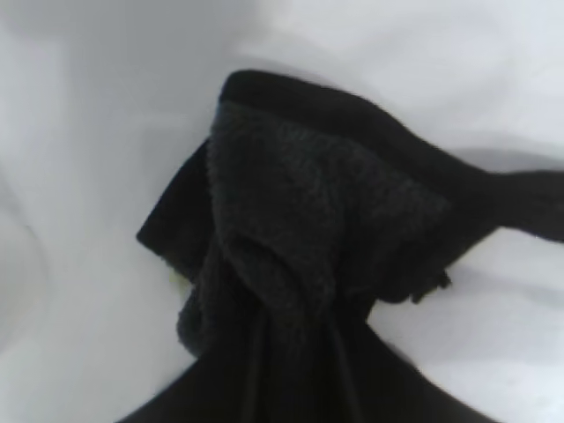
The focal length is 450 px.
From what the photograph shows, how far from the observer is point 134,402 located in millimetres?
153

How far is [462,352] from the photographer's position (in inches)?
5.01

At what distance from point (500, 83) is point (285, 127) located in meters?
0.056

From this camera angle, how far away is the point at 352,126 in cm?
12.1

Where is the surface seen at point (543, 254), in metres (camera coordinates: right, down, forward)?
(0.068, 0.014, 0.119)

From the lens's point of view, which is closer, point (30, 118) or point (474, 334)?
point (474, 334)

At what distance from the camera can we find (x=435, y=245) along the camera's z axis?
0.401 ft

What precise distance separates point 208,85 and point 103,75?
0.113ft

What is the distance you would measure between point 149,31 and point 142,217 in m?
0.056

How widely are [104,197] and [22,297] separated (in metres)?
0.049

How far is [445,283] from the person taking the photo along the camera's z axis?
126 millimetres

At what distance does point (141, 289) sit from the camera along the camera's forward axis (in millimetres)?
147

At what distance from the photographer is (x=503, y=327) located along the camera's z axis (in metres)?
0.124

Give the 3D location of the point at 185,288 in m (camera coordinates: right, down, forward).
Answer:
(-0.032, 0.028, 0.144)

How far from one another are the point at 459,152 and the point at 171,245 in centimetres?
8.6

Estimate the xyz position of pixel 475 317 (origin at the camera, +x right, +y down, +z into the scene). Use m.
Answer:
(0.052, 0.032, 0.125)

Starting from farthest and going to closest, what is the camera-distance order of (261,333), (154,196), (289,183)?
(154,196) > (289,183) > (261,333)

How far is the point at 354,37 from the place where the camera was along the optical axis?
4.81 inches

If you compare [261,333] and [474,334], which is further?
[474,334]

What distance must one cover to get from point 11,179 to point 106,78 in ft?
0.160

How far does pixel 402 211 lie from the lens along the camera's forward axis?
12.1cm

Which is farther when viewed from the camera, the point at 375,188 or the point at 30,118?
the point at 30,118

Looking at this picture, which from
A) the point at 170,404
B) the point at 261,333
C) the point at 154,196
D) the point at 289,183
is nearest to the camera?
the point at 170,404
